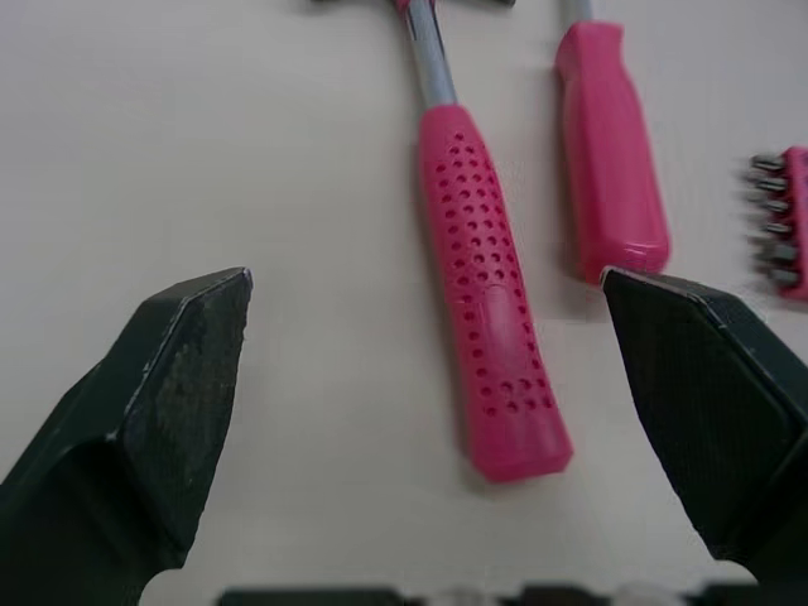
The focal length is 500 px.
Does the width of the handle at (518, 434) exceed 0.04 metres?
no
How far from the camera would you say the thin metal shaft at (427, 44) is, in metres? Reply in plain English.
The thin metal shaft at (427, 44) is at a depth of 0.164 metres.
